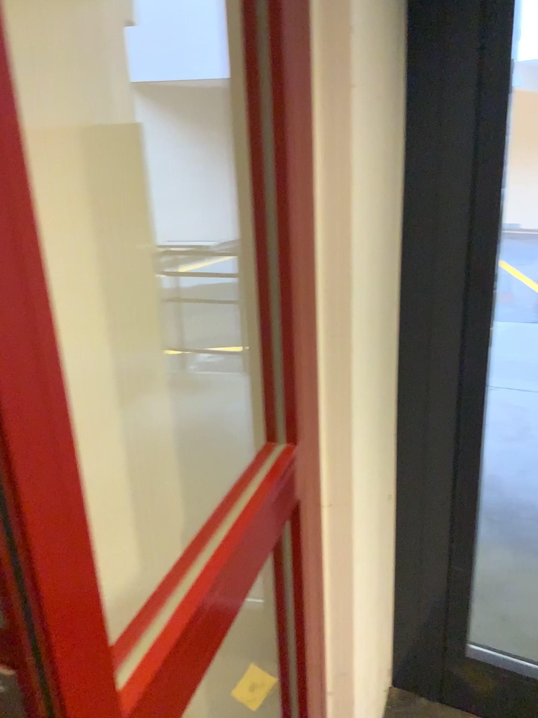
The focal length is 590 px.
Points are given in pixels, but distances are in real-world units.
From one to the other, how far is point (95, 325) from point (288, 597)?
67 centimetres

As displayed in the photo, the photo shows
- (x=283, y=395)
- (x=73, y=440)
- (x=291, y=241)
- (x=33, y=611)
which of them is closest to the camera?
(x=33, y=611)

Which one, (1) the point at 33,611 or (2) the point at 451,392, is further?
(2) the point at 451,392

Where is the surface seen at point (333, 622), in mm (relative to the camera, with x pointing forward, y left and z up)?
(1160, -128, -529)

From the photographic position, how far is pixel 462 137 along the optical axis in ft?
4.00

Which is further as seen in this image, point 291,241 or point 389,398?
point 389,398

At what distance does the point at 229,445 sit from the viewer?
1.13 m

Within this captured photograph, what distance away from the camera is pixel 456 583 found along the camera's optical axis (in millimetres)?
1552

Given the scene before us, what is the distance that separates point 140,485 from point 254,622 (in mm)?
392

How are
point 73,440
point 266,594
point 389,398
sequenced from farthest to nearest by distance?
point 389,398 > point 73,440 > point 266,594

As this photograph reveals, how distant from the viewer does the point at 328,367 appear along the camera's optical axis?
3.30 feet

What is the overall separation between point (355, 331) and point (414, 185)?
46 cm

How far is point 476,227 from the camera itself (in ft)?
4.18

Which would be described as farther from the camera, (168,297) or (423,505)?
(423,505)

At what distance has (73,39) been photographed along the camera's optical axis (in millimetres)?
1075

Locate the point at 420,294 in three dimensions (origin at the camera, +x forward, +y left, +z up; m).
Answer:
(1.37, -0.35, 0.13)

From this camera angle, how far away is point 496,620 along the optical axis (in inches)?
79.0

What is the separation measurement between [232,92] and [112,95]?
0.29 metres

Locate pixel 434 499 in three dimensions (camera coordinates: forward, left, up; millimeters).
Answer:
(1508, -422, -375)

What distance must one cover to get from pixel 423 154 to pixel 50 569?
3.78ft

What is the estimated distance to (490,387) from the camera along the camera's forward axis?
3.22 m

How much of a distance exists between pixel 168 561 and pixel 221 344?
0.63m

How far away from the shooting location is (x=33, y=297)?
1.14 feet
